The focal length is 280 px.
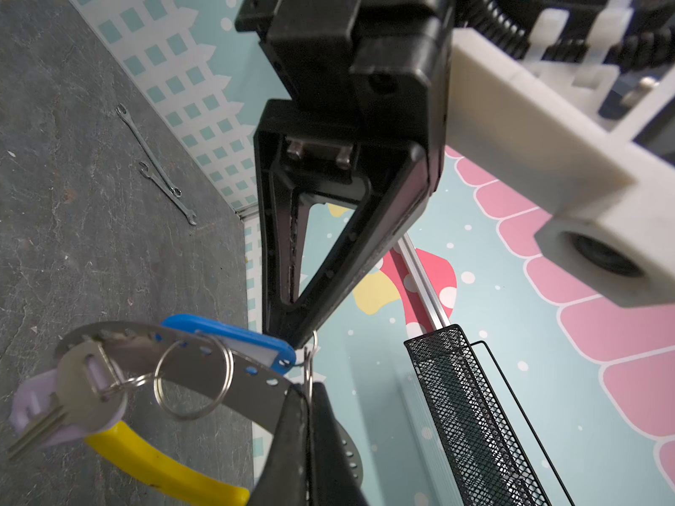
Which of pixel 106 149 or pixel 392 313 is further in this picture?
pixel 392 313

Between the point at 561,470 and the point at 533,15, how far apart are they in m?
0.626

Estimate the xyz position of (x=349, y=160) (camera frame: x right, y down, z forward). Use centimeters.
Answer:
(0.4, -2.9, 9.6)

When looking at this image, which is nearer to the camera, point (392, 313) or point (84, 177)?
point (84, 177)

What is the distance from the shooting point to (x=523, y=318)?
61.3cm

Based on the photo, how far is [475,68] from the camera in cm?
8.9

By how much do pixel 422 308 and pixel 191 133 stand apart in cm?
67.4

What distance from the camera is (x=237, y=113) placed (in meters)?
0.657

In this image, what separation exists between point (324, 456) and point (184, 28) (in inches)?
27.47

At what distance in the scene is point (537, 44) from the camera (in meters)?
0.099

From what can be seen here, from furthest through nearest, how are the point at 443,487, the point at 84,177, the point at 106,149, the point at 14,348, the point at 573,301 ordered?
the point at 573,301
the point at 443,487
the point at 106,149
the point at 84,177
the point at 14,348

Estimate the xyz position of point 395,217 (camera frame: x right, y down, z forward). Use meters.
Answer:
(0.020, -0.012, 0.103)

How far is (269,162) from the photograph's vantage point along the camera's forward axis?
0.110m

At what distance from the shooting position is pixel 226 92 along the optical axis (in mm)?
615

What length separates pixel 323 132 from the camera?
9.9 centimetres

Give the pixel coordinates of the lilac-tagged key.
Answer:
(85,402)

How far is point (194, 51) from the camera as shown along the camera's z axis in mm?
539

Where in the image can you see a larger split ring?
(193, 380)

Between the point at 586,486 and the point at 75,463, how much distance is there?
2.220 ft
